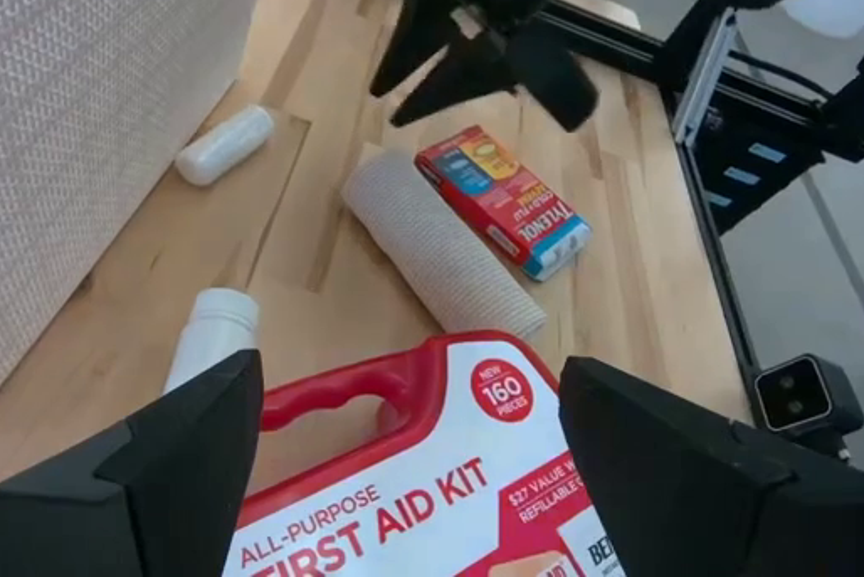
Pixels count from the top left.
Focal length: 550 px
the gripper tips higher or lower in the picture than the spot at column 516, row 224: lower
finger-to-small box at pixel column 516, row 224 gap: 0.318 metres
